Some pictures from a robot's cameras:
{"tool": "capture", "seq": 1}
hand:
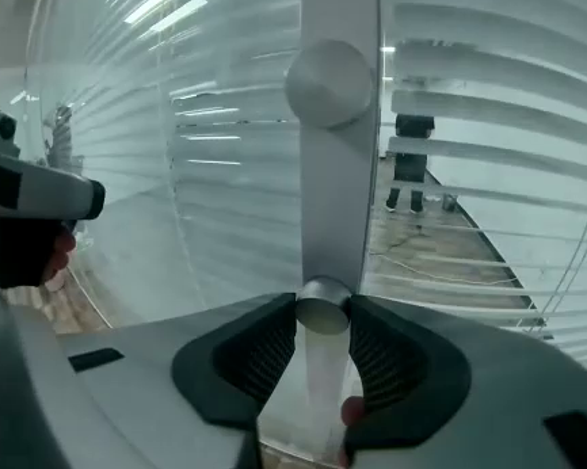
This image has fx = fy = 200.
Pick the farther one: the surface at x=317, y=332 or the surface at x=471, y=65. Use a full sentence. Comparing the surface at x=317, y=332 with the surface at x=471, y=65, the object at greater depth is the surface at x=317, y=332.
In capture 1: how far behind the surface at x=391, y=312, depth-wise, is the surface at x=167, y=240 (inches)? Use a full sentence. Seen from the camera, the surface at x=167, y=240 lies further off than the surface at x=391, y=312 by about 5.8 inches.
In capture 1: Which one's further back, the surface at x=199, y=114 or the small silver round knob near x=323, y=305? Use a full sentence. Between the surface at x=199, y=114 and the small silver round knob near x=323, y=305, the object deeper in the scene is the surface at x=199, y=114.
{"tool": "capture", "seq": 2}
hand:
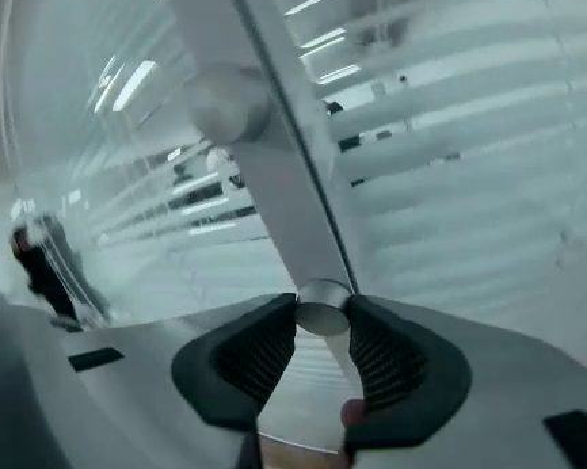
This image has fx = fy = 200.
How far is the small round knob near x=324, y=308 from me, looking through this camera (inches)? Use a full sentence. Relative to the camera, the small round knob near x=324, y=308 sits at a depth of 4.3 inches.
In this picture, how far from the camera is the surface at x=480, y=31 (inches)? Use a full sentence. The depth of the surface at x=480, y=31 is 1.5 inches.
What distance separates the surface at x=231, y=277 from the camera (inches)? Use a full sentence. Along the camera's viewing axis, the surface at x=231, y=277 is 7.4 inches out.
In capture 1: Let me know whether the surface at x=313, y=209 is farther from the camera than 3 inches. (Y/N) Y
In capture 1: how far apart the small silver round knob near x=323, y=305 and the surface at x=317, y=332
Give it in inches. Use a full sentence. The actual distance between the small silver round knob near x=323, y=305 and the surface at x=317, y=332 is close to 0.8 inches.
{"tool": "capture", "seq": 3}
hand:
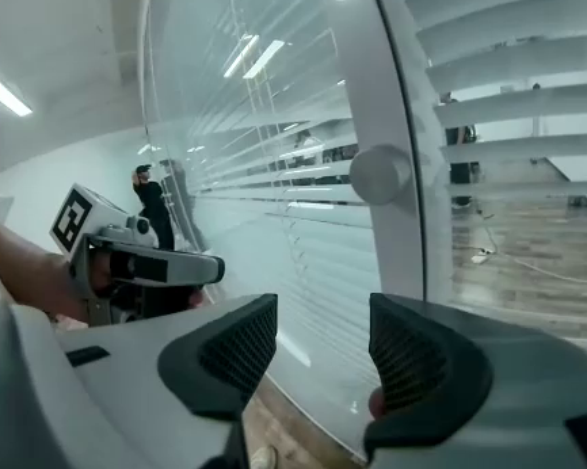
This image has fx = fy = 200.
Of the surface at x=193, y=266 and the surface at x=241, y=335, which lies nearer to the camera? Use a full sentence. For the surface at x=193, y=266 versus the surface at x=241, y=335, closer to the camera is the surface at x=241, y=335.
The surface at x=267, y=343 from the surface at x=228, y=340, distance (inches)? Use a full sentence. The distance of the surface at x=267, y=343 from the surface at x=228, y=340 is about 1.3 inches.
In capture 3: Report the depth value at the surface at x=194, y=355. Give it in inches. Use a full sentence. The surface at x=194, y=355 lies at roughly 2.2 inches from the camera.
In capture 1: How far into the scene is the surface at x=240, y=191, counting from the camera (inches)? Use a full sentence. From the lens, the surface at x=240, y=191 is about 5.9 inches away.
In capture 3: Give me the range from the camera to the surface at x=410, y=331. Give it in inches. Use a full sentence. Measured from the camera, the surface at x=410, y=331 is 2.6 inches away.
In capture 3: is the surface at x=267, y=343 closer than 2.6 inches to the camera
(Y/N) N
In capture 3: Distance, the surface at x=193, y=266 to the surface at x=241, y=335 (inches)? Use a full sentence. Measured point to point, the surface at x=193, y=266 and the surface at x=241, y=335 are 4.6 inches apart.
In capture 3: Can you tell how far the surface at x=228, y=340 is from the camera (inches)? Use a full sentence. The camera depth at the surface at x=228, y=340 is 2.7 inches.
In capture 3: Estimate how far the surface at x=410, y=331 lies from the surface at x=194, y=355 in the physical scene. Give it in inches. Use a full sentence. The surface at x=194, y=355 and the surface at x=410, y=331 sit about 2.8 inches from each other.
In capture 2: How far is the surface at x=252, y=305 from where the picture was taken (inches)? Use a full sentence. Seen from the camera, the surface at x=252, y=305 lies at a depth of 4.0 inches.
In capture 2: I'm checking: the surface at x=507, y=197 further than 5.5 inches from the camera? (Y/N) N
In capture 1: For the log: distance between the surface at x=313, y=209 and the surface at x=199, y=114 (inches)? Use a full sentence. The distance of the surface at x=313, y=209 from the surface at x=199, y=114 is about 4.7 inches.
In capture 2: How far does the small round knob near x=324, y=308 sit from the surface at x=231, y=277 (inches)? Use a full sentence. The distance of the surface at x=231, y=277 from the small round knob near x=324, y=308 is about 4.2 inches.
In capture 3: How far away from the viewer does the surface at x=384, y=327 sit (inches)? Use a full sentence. The estimated depth of the surface at x=384, y=327 from the camera is 3.4 inches.
